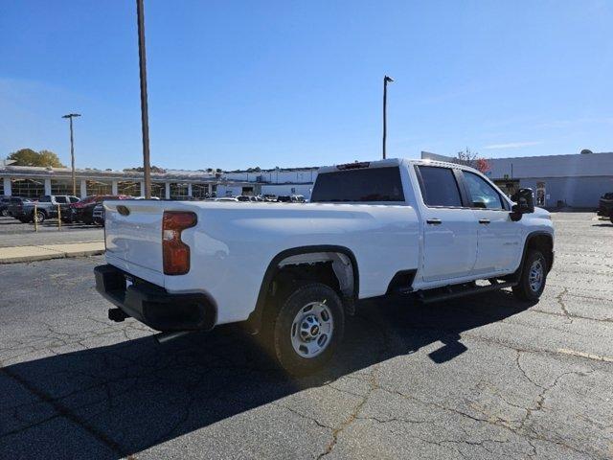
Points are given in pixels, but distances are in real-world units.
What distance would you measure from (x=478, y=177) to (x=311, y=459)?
15.7 ft

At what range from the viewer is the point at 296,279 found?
4.22m

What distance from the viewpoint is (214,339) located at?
505 centimetres

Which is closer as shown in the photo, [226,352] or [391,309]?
[226,352]

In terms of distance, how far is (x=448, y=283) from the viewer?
5.45 m

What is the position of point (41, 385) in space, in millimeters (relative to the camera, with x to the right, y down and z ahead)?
(-2241, 1317, 3842)

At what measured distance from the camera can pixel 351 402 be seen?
356 cm

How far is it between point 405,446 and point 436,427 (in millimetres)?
351

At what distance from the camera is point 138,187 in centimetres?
5666

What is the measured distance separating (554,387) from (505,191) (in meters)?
45.1

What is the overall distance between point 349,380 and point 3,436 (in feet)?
8.45

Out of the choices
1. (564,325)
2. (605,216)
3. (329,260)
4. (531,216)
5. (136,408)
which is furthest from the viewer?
(605,216)

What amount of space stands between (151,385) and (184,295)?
1.09 metres

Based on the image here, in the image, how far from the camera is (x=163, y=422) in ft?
10.6

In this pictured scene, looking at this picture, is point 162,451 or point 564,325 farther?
point 564,325

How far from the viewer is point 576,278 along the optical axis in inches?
357

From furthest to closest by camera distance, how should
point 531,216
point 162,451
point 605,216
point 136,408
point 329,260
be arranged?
point 605,216
point 531,216
point 329,260
point 136,408
point 162,451

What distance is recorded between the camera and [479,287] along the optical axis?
5.95 m

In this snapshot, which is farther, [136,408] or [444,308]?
[444,308]

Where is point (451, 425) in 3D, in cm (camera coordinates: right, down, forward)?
(102, 138, 320)

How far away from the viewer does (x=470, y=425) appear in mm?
3223

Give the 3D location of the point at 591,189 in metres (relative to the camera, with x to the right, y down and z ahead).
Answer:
(31.59, -4.51, 50.34)

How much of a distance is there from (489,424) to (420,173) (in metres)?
2.96
